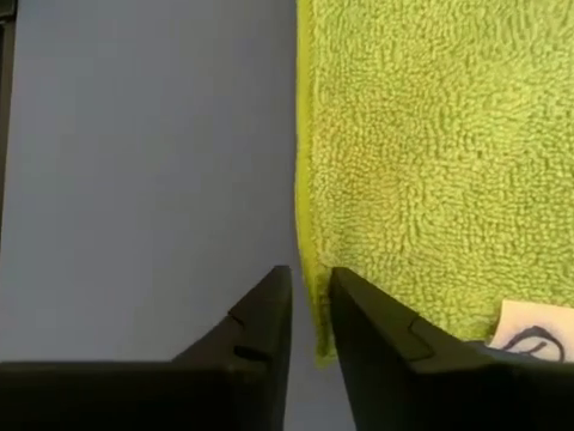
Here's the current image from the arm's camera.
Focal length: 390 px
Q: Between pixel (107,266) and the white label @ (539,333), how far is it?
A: My estimate is 15.6 centimetres.
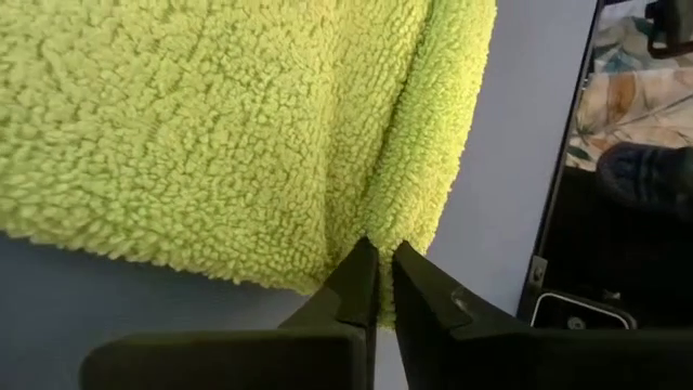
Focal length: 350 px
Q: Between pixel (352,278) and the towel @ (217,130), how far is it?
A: My estimate is 4.9 centimetres.
